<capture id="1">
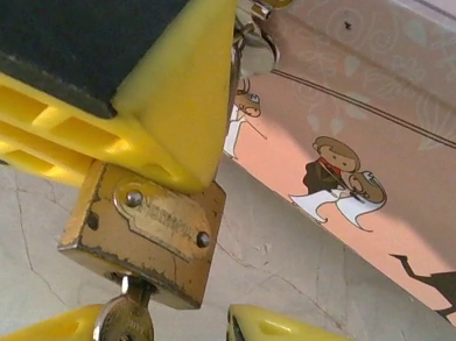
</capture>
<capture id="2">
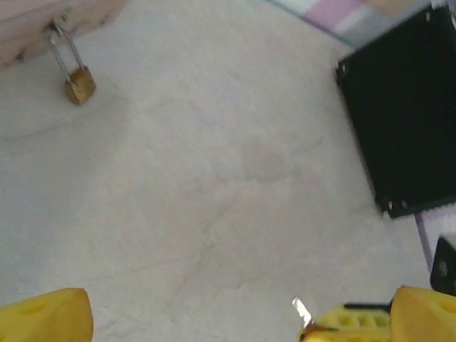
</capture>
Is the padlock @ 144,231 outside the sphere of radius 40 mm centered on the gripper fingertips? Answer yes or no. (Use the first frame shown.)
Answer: No.
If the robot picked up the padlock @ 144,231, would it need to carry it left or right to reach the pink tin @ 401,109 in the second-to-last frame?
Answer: right
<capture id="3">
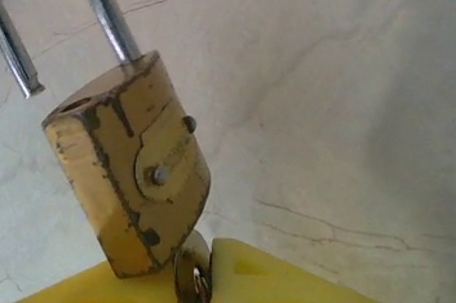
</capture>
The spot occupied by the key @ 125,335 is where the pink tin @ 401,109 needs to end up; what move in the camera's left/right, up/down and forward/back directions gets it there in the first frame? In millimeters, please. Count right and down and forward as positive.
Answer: (-63, 43, -27)
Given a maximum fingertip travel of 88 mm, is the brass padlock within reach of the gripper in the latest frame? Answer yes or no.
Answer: Yes.
